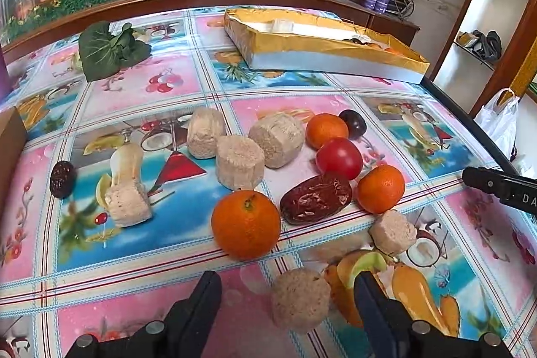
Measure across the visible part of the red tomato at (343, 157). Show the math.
Actual span ≈ 3.2 cm
Opposite edges: (317, 151), (363, 163)
Span in pixels = √((363 − 317)² + (163 − 151)²) = 48 px
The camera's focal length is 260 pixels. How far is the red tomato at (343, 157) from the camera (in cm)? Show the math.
Distance from the camera = focal length × actual span / span in pixels = 260 × 3.2 / 48 = 17.3 cm
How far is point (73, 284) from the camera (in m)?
0.103
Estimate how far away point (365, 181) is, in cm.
15.8
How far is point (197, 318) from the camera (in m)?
0.081
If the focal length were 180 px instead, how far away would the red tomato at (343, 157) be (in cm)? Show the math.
Distance from the camera = focal length × actual span / span in pixels = 180 × 3.2 / 48 = 12.0 cm
